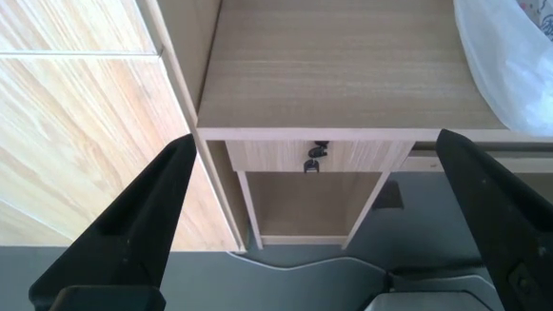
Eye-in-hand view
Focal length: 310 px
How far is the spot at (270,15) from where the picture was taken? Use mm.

Its depth is about 560 millimetres.

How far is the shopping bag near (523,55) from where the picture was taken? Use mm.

Its depth is about 361 millimetres.

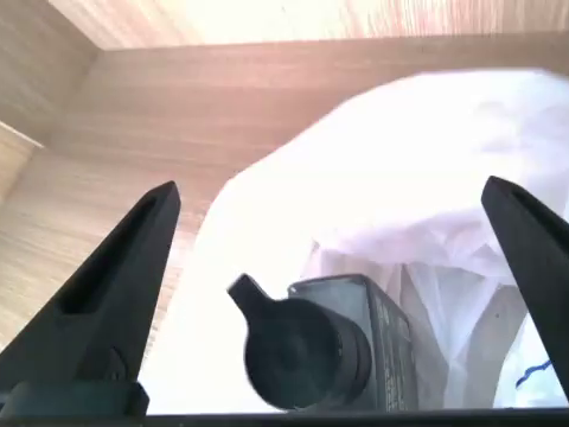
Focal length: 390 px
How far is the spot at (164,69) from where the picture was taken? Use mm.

Its depth is about 426 millimetres.

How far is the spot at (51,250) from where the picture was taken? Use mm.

Its depth is about 374 millimetres.

